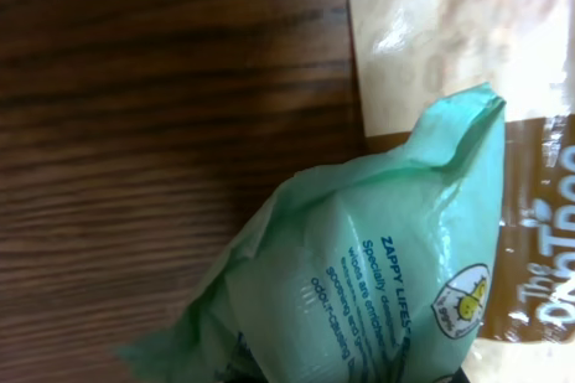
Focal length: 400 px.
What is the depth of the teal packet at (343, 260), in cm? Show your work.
Real span ≈ 4.7 cm
Edges: (274, 193), (456, 369)
Span in pixels = sqrt((456 - 274)^2 + (369 - 193)^2) = 253 px
Distance from the camera = focal length * real span / span in pixels = 400 * 4.7 / 253 = 7.4 cm
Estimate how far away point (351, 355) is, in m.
0.068
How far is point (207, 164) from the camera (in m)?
0.117
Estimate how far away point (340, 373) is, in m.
0.068
